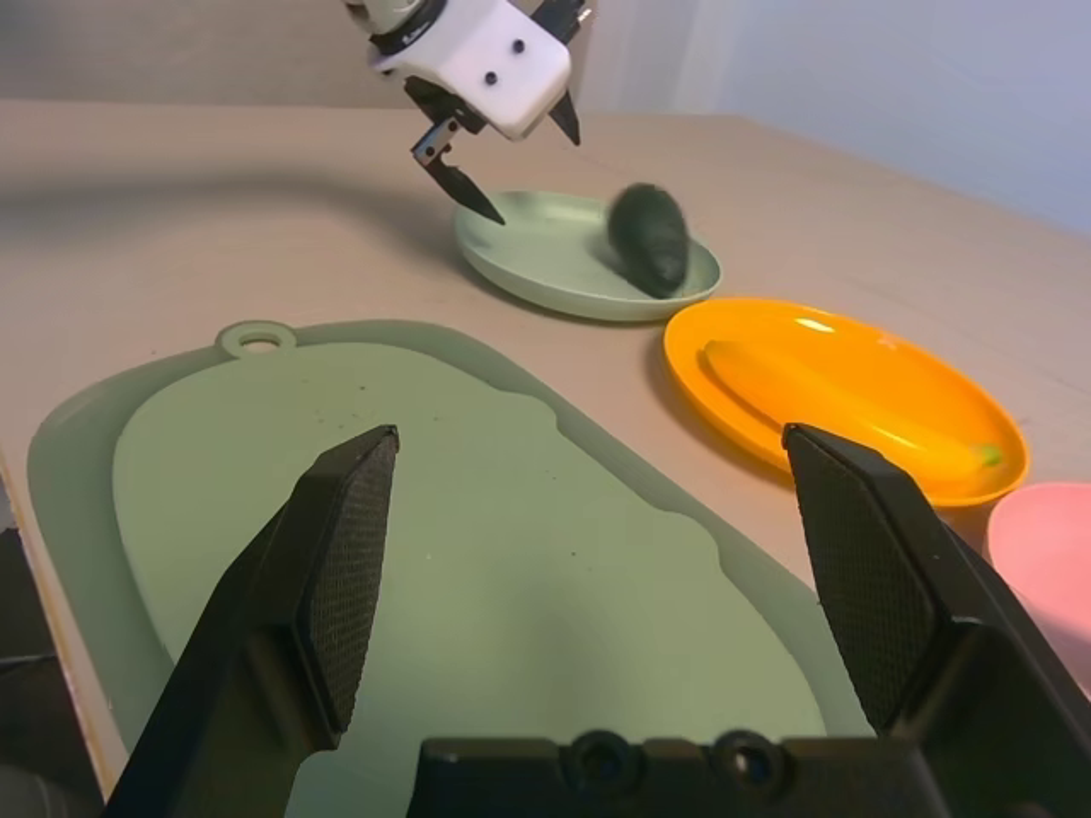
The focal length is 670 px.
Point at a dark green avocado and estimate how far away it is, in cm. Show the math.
Position in the image: (648, 236)
Endpoints: (619, 256), (686, 223)
Span in the image = sqrt((686 - 619)^2 + (256 - 223)^2) = 75 px
True span ≈ 4.7 cm
Distance = focal length * true span / span in the image = 670 * 4.7 / 75 = 42.0 cm
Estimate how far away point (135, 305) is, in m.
0.31
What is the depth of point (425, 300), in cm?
37.4
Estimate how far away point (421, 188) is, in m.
0.53
